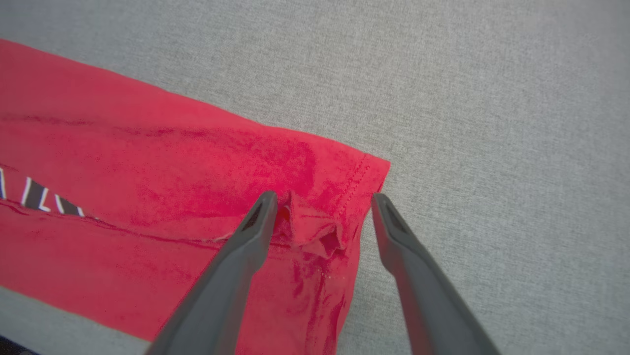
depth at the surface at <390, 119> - 0.159 meters.
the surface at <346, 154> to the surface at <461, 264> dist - 0.095 meters.
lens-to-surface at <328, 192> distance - 0.141 meters.
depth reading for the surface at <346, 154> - 0.148 meters.
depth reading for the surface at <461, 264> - 0.142 meters.
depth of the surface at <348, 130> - 0.157 meters.
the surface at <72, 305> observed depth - 0.130 meters.
